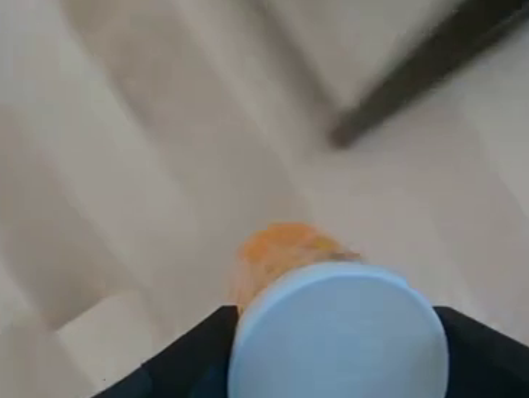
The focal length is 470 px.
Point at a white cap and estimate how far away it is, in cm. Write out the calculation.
Location: (340, 349)
Opposite edges: (229, 373), (447, 373)
Span in the image = 447 − 229 = 218 px
Physical span ≈ 4.2 cm
Depth = focal length × physical span ÷ span in the image = 470 × 4.2 ÷ 218 = 9.1 cm
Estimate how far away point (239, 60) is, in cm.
23.2
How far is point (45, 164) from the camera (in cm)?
23.0
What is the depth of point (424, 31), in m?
0.235
